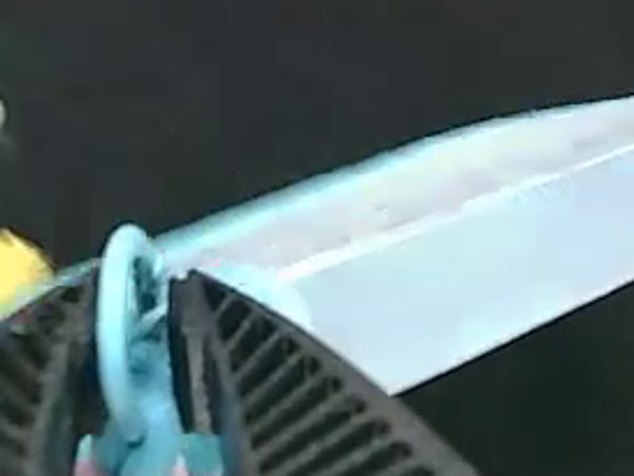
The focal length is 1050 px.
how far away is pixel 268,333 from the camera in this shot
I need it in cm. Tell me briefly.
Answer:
From the lens, pixel 268,333 is about 12.1 cm away.
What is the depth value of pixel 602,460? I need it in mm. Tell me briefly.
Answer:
The distance between the lens and pixel 602,460 is 330 mm.
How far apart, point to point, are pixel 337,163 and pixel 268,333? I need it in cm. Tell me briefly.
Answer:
A string stretched from pixel 337,163 to pixel 268,333 would measure 20.7 cm.
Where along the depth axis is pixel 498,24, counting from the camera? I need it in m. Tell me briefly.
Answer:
Looking through the camera, pixel 498,24 is about 0.365 m away.
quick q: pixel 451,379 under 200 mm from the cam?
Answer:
No
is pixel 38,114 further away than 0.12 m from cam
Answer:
Yes
